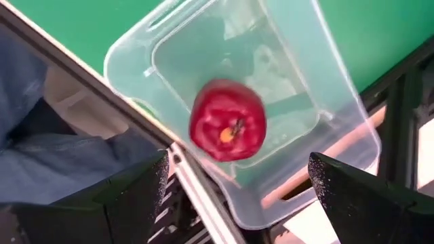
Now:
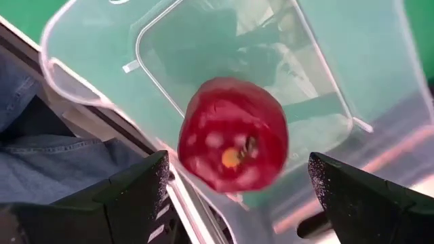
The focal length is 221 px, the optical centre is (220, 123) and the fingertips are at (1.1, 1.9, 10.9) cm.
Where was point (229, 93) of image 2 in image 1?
[225, 90]
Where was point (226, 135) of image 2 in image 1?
[223, 119]
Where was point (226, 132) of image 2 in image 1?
[223, 117]
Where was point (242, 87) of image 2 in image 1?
[234, 86]
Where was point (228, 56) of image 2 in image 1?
[220, 59]
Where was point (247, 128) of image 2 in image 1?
[237, 114]
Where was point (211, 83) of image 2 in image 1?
[212, 83]
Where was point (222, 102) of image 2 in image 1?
[220, 96]
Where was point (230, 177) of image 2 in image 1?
[226, 149]
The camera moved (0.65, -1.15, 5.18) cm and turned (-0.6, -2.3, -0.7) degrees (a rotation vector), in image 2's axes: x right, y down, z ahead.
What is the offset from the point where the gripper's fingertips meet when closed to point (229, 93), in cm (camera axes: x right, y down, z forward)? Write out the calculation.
In image 1: (225, 90)
Lens distortion: small
Corrected for the turn = (225, 90) rotated by (0.6, 2.3, 0.7) degrees = (234, 88)
Shift in x = 234 - 229 = 5 px, too small to triangulate
Depth by eye ≈ 11.3 cm
Right of the camera = (x - centre x) × depth / focal length = (229 - 220) × 11.3 / 221 = 0.5 cm
Down from the camera = (y - centre y) × depth / focal length = (93 - 123) × 11.3 / 221 = -1.5 cm
From the fingertips = (right, down, depth) - fingertips = (0.5, -1.5, 11.3) - (1.1, 1.9, 10.9) = (-0.6, -3.4, 0.4) cm
Would the fingertips close on that exact spot? no
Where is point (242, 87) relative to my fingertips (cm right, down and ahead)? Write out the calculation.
In image 1: (234, 86)
Lens distortion: small
Corrected for the turn = (234, 86) rotated by (0.6, 2.3, 0.7) degrees = (243, 84)
Shift in y = 84 - 87 = -3 px, too small to triangulate
Depth by eye ≈ 12.0 cm
Right of the camera = (x - centre x) × depth / focal length = (242 - 220) × 12.0 / 221 = 1.2 cm
Down from the camera = (y - centre y) × depth / focal length = (87 - 123) × 12.0 / 221 = -2.0 cm
From the fingertips = (right, down, depth) - fingertips = (1.2, -2.0, 12.0) - (1.1, 1.9, 10.9) = (0.1, -3.9, 1.1) cm
Would the fingertips close on that exact spot? no
